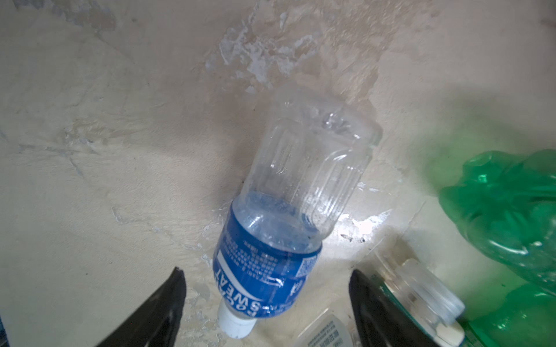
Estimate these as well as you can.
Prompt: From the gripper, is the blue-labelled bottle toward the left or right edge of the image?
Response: right

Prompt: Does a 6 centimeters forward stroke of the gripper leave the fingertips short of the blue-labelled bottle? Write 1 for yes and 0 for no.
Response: 1

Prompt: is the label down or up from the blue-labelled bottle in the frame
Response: down

